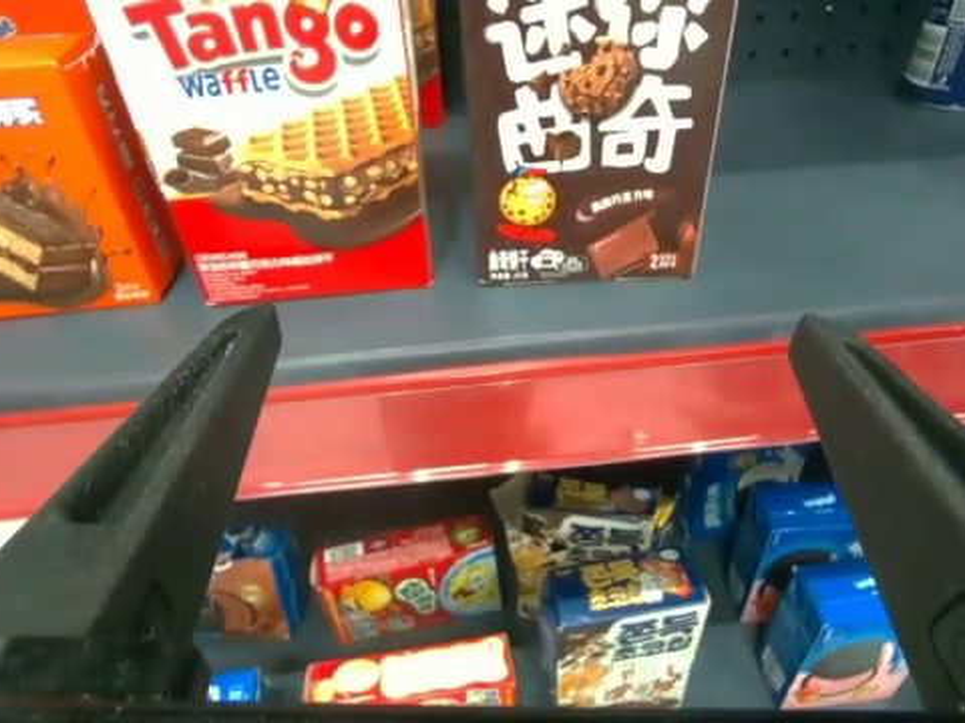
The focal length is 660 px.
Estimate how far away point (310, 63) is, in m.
0.205
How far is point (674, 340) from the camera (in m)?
0.237
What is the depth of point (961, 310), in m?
0.243
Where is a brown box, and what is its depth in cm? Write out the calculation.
Position in the image: (594, 131)
Edges: (471, 142), (714, 142)
Apparent size = 714 − 471 = 243 px
Physical size ≈ 8.6 cm
Depth = focal length × physical size / apparent size = 660 × 8.6 / 243 = 23.4 cm
